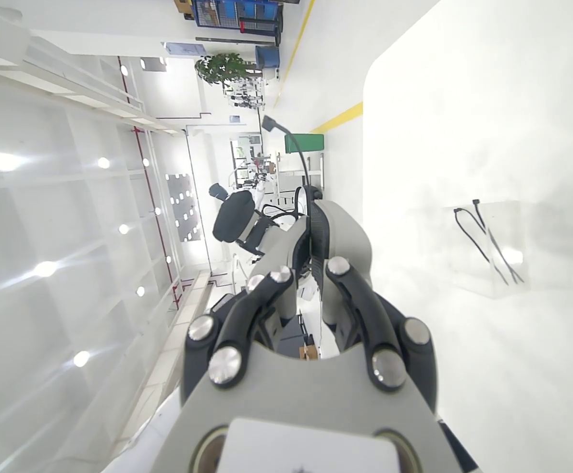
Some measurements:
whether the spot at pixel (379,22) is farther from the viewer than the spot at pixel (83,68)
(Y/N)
N.

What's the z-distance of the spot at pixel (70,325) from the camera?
4.33 m.

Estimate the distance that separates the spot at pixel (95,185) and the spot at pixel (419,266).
6.41 m.

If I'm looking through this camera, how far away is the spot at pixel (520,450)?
0.22 m.

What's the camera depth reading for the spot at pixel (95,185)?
4.98 m.

